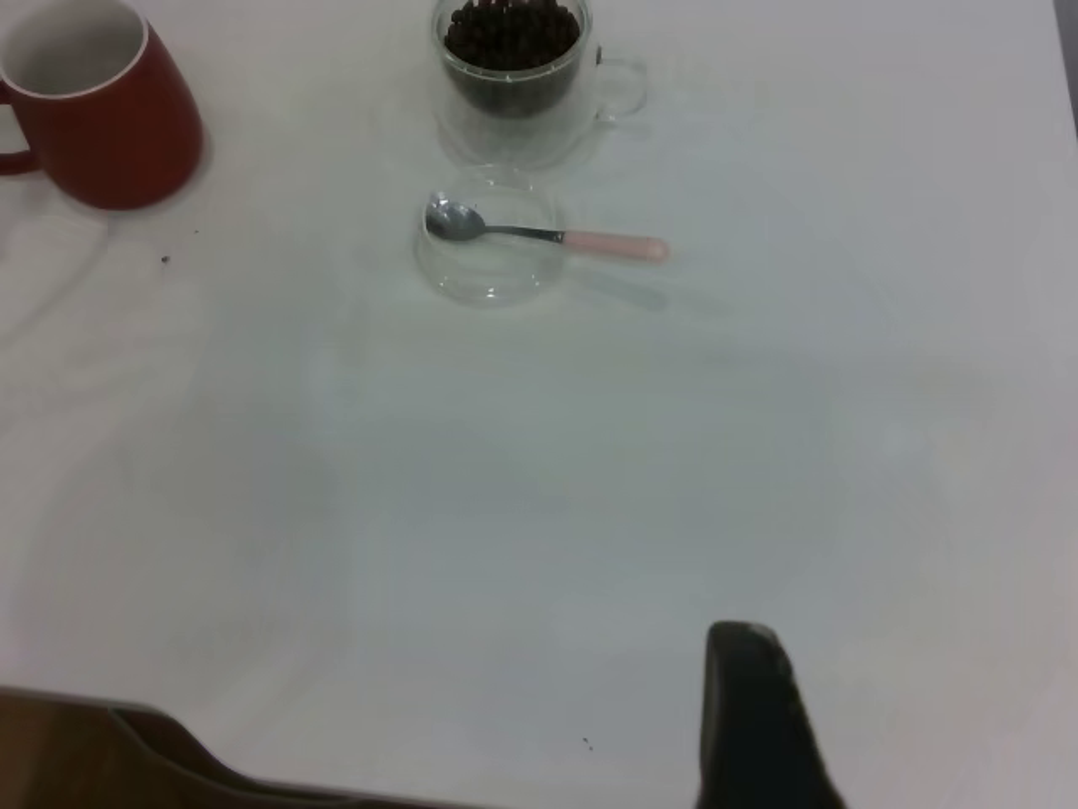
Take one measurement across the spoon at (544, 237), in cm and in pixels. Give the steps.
Real span ≈ 13.5 cm
Endpoints: (425, 213), (661, 262)
Span in pixels = √((661 − 425)² + (262 − 213)²) = 241 px
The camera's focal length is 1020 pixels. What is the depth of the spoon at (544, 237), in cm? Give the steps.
Distance from the camera = focal length × real span ÷ span in pixels = 1020 × 13.5 ÷ 241 = 57.1 cm
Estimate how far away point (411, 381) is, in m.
0.532
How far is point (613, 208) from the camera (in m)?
0.583
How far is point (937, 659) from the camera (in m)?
0.459
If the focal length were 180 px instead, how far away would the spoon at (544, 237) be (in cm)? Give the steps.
Distance from the camera = focal length × real span ÷ span in pixels = 180 × 13.5 ÷ 241 = 10.1 cm
